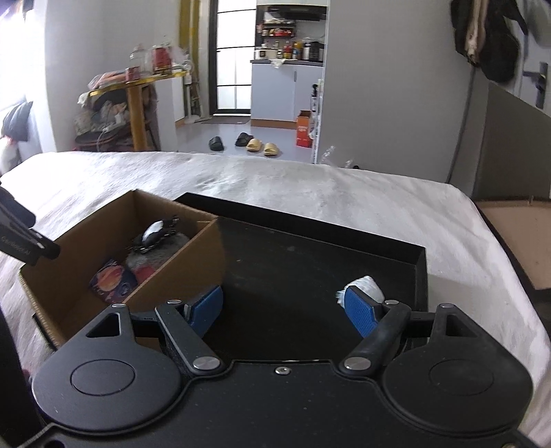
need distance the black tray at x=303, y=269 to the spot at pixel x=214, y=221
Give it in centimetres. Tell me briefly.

Roughly 14.2 cm.

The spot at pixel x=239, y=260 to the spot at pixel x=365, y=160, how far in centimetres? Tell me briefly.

Estimated: 134.9 cm.

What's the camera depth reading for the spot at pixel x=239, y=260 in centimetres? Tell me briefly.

Approximately 34.6 cm.

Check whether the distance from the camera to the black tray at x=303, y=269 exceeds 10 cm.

yes

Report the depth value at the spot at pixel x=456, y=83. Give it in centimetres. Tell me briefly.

Approximately 106.7 cm.

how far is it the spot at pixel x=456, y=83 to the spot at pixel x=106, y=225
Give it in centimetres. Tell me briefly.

Just about 169.4 cm.

